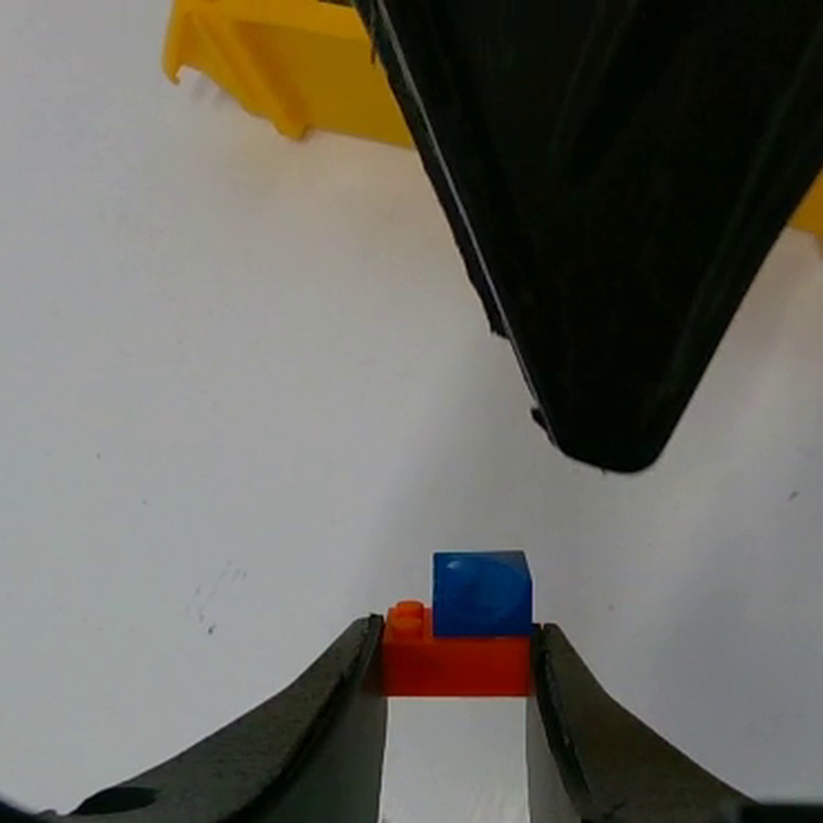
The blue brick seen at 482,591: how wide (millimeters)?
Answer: 16
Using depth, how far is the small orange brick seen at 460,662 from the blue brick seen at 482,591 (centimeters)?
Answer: 1.2
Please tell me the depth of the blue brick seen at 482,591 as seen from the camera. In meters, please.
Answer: 0.140
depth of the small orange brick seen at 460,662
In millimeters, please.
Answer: 139
